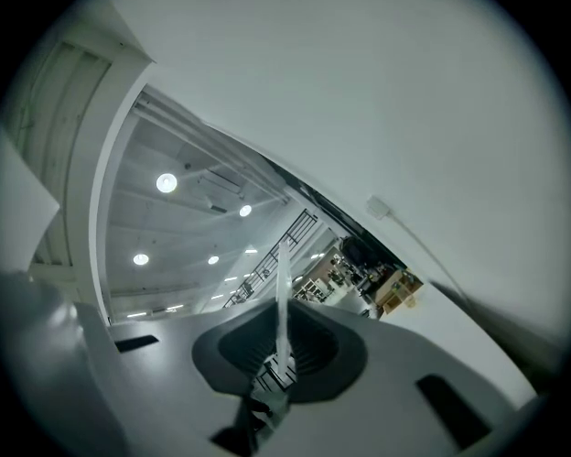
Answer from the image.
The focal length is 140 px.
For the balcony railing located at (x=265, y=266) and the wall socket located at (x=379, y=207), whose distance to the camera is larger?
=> The balcony railing is more distant.
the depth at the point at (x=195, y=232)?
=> 479.9 centimetres.
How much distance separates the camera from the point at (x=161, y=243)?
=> About 401.6 centimetres from the camera.
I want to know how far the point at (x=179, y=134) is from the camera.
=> About 224.4 centimetres.
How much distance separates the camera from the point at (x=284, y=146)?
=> The depth is 72.6 centimetres.
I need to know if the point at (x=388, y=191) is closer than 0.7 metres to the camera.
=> Yes.
